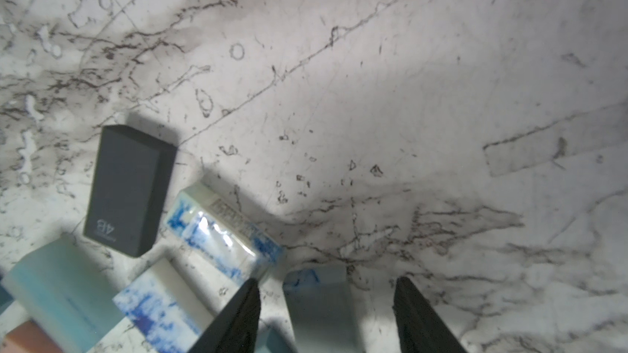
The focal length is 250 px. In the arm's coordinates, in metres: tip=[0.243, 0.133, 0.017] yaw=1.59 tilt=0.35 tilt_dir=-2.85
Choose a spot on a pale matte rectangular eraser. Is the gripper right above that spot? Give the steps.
Pale matte rectangular eraser: at (321, 318)
Spot straight below the gripper: (331, 295)
Gap right in the image ~ -0.004 m
Gap up in the image ~ -0.010 m
Image right, in the arm's axes = (cos(yaw), sin(yaw)) = (cos(1.59), sin(1.59)) = (-0.019, 1.000)
Image up, in the arm's axes = (-sin(yaw), cos(yaw)) = (-1.000, -0.019)
Move = gap right * image right + gap up * image up = -0.004 * (-0.019, 1.000) + (-0.010) * (-1.000, -0.019) = (0.010, -0.004) m
New position = tip + move = (0.243, 0.133) + (0.010, -0.004) = (0.253, 0.129) m
Length of the move = sqrt(0.010**2 + (-0.004)**2) = 0.011 m
Lined up (within 0.02 m)? 0.011 < 0.02, so yes
